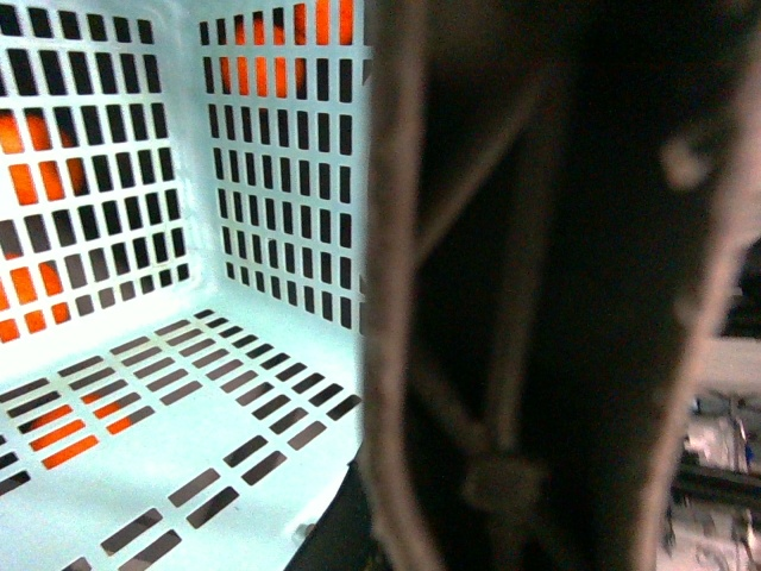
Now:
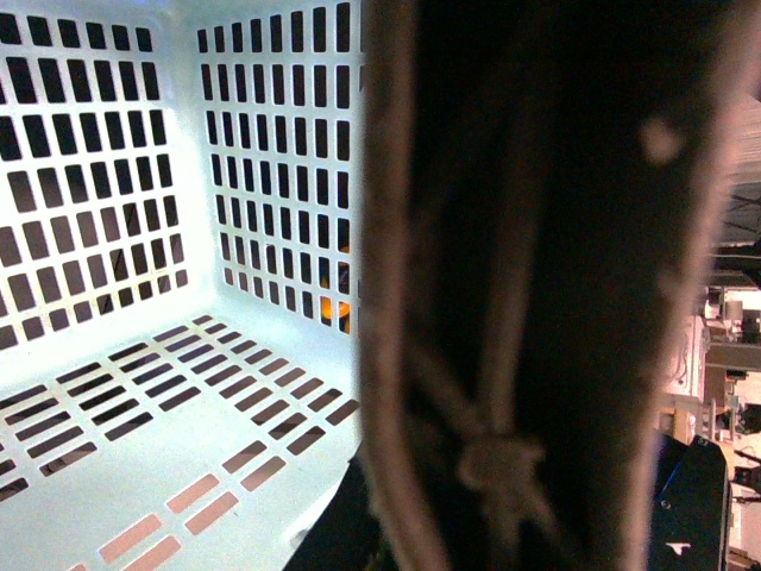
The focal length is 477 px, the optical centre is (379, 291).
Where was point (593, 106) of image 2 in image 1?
on the gripper
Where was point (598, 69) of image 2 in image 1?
on the gripper
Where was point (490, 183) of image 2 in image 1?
on the gripper
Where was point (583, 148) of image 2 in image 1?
on the gripper
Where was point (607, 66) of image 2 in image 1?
on the gripper
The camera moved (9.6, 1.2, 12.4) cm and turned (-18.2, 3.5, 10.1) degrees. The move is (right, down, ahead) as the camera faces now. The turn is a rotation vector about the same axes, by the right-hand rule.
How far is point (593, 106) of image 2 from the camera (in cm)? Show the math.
In image 1: it moves with the camera, so can't triangulate
Estimated depth ≈ 3.5 cm
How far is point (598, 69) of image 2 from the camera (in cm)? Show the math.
In image 1: it moves with the camera, so can't triangulate
Estimated depth ≈ 3.4 cm
